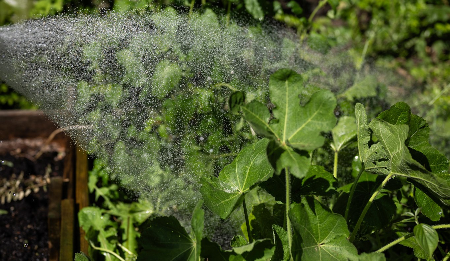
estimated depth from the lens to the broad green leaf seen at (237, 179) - 86.2cm.
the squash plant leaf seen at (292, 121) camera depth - 70.8cm.
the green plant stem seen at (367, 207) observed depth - 81.8cm.
